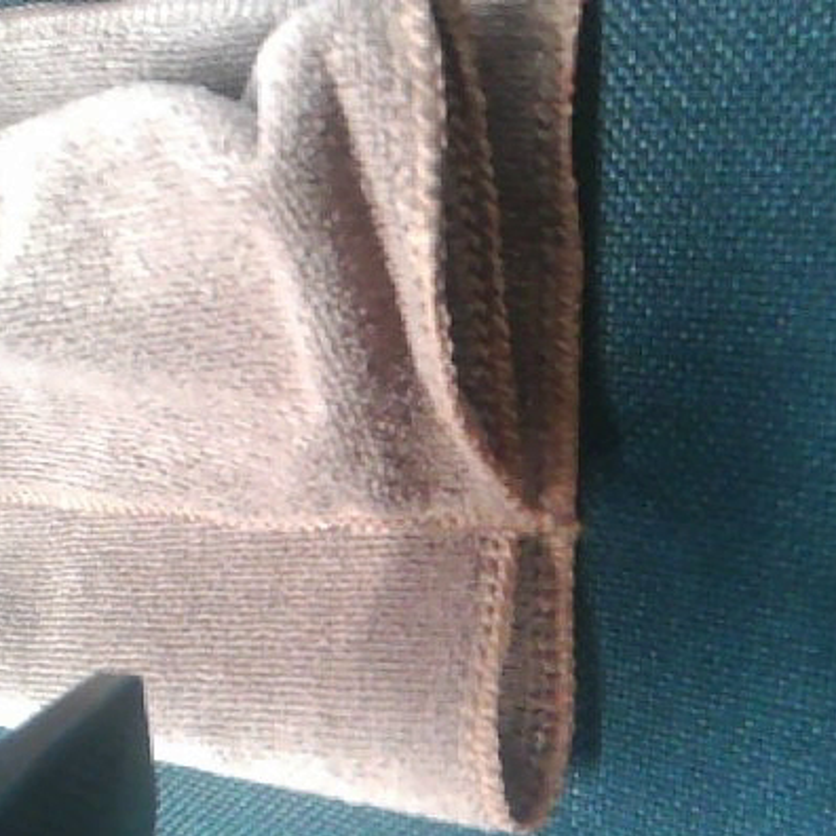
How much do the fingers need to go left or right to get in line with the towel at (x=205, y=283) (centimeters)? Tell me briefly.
I'd say 3.6 cm to the left.

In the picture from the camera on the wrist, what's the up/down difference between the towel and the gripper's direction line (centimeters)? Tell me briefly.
Should be 4.7 cm up.

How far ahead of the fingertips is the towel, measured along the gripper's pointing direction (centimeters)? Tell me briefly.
Still 3.0 cm.

